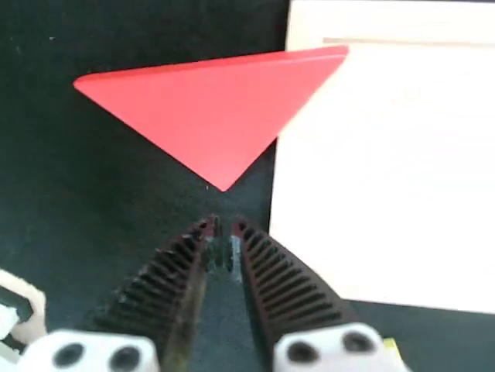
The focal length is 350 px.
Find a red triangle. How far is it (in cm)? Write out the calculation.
Position in the image: (213, 112)
Edge pixels: (210, 61), (225, 190)
Apparent size = sqrt((225 - 210)^2 + (190 - 61)^2) = 130 px
Physical size: about 5.5 cm
Depth = focal length * physical size / apparent size = 350 * 5.5 / 130 = 14.8 cm
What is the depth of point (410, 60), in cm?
12.2
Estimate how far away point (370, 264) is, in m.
0.171
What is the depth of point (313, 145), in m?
0.142
